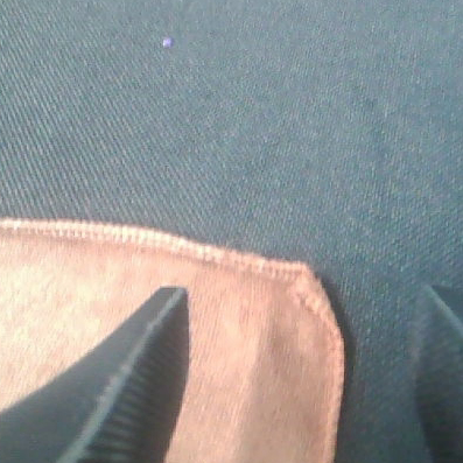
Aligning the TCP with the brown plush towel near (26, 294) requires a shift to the left.
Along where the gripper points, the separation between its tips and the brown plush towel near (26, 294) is 0.035 m.
